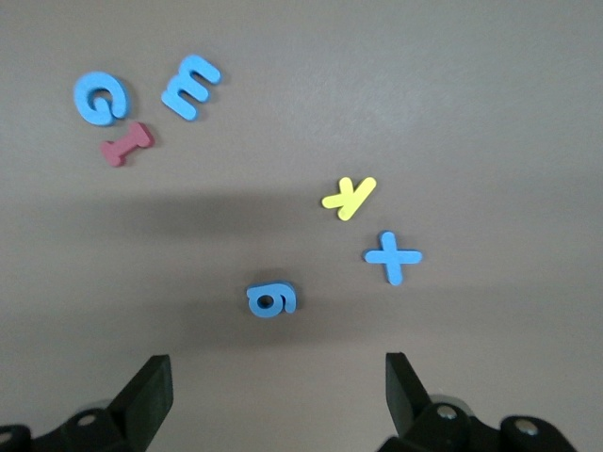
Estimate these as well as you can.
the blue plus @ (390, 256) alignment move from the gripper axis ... 7.0 cm to the right; 3.1 cm up
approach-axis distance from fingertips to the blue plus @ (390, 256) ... 8.3 cm
